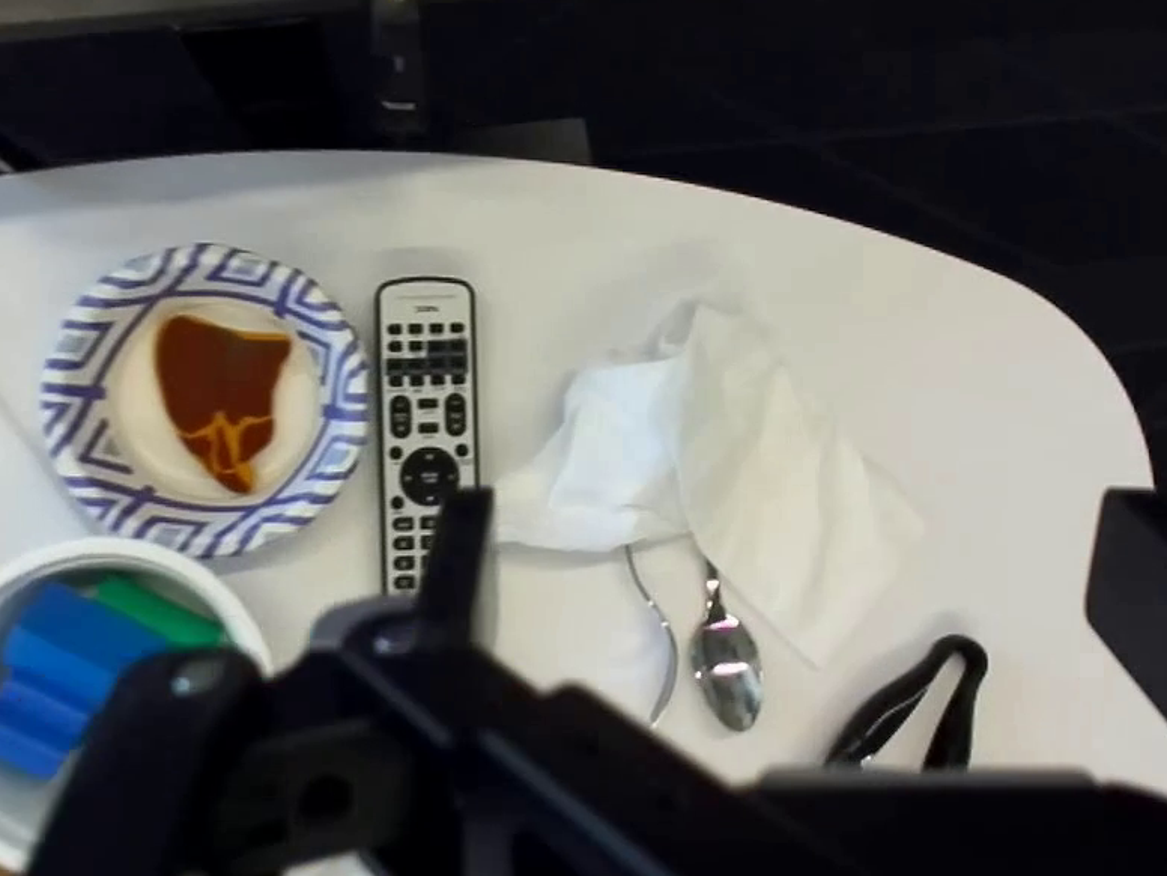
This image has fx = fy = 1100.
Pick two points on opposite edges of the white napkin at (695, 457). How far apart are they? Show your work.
Physical size: about 21.5 cm
Opposite edges: (564, 406), (913, 544)
Apparent size = sqrt((913 - 564)^2 + (544 - 406)^2) = 375 px
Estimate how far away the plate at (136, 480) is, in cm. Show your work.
Physical size: about 15.1 cm
Opposite edges: (51, 353), (364, 446)
Apparent size = sqrt((364 - 51)^2 + (446 - 353)^2) = 327 px
Depth = focal length * physical size / apparent size = 1100 * 15.1 / 327 = 50.8 cm
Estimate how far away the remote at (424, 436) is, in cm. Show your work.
Physical size: about 5.0 cm
Opposite edges: (378, 437), (477, 435)
Apparent size = sqrt((477 - 378)^2 + (437 - 435)^2) = 99 px
Depth = focal length * physical size / apparent size = 1100 * 5.0 / 99 = 55.6 cm
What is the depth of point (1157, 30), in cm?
152.6
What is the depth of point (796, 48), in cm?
144.3
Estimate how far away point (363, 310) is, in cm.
57.7
